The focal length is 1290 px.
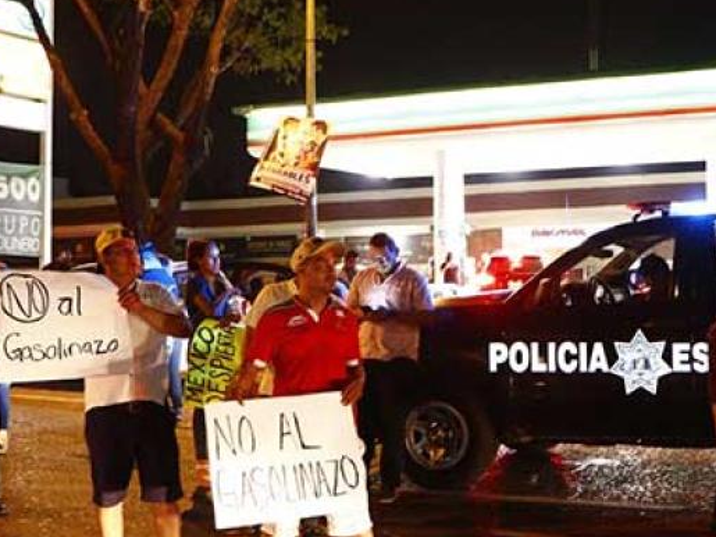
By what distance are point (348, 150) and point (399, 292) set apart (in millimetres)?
12473

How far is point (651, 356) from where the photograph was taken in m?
8.72

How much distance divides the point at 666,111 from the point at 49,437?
973 centimetres

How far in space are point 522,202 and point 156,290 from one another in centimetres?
2898

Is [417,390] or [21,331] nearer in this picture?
[21,331]

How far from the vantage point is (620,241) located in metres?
9.00

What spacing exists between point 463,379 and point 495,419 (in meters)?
0.37

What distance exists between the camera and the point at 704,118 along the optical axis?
58.6 ft

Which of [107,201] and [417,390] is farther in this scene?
[107,201]

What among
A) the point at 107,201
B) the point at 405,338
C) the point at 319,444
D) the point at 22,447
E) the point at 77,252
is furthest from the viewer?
the point at 107,201

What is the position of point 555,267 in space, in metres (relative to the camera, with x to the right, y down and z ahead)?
(1.40, 0.00, 9.13)

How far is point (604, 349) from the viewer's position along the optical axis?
8.89 meters

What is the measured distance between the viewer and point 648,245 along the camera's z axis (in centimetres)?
893

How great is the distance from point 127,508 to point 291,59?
1198cm

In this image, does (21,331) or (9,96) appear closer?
(21,331)

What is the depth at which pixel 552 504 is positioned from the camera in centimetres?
930

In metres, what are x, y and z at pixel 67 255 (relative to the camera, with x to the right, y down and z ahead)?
(-3.39, -0.16, 15.22)

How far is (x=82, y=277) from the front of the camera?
258 inches

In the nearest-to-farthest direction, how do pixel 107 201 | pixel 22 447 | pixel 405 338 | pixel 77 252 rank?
1. pixel 405 338
2. pixel 22 447
3. pixel 77 252
4. pixel 107 201

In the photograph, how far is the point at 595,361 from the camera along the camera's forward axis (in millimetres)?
8924

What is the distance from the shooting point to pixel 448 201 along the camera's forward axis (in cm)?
2127

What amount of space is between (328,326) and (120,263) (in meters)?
1.15

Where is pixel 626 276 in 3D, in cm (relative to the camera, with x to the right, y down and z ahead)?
(188, 5, 898)
